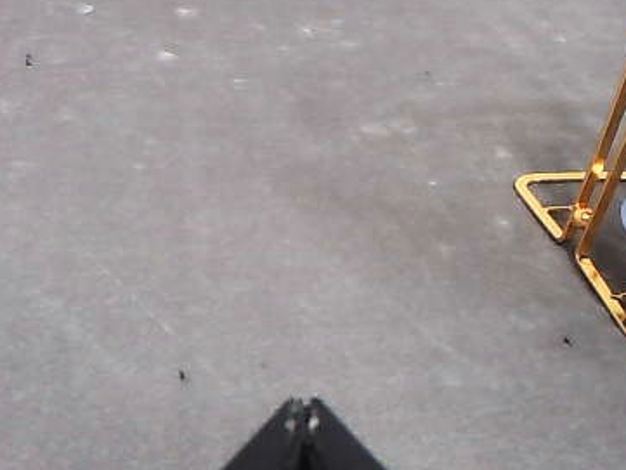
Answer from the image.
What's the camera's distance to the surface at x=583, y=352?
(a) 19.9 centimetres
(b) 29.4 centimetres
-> (b) 29.4 centimetres
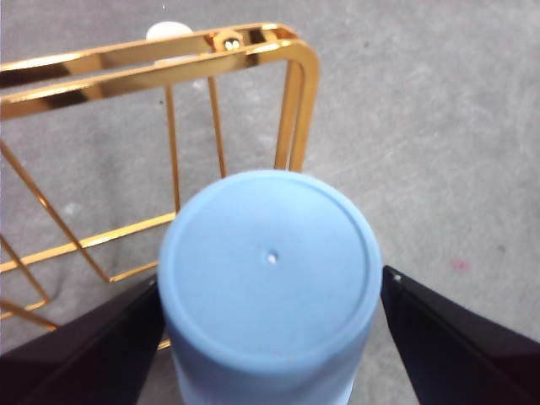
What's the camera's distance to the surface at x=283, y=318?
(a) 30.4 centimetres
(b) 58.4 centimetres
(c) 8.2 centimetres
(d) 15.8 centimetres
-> (c) 8.2 centimetres
